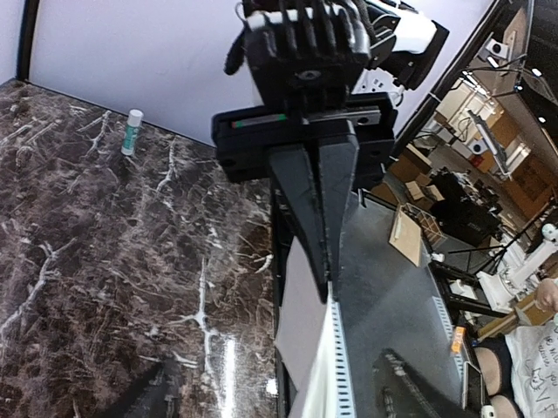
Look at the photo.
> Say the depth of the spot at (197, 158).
About 0.620m
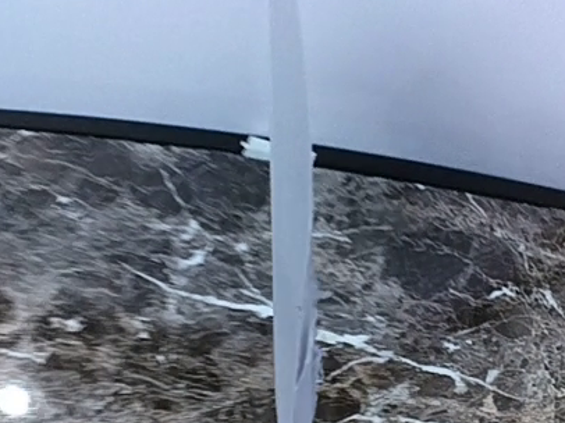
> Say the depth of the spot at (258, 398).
About 0.316m
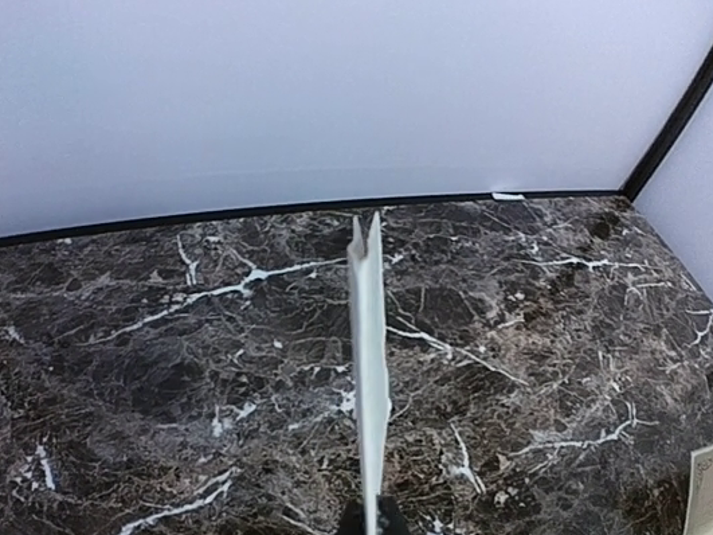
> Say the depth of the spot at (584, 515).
About 0.357m
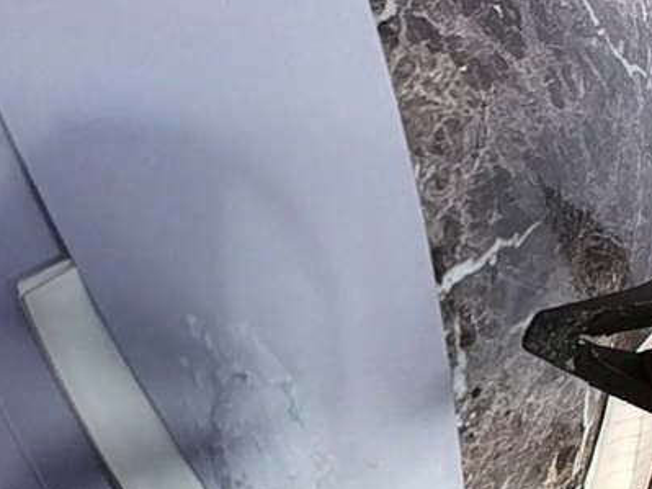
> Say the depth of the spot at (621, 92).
About 0.268m
